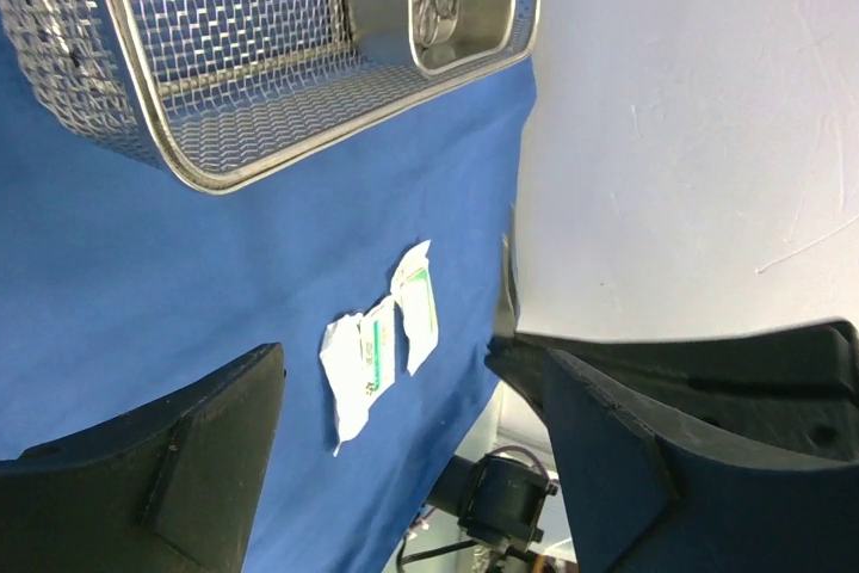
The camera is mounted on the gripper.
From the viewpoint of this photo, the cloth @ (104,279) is 8.0 inches away.
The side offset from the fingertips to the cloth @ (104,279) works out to 4.8 inches left.
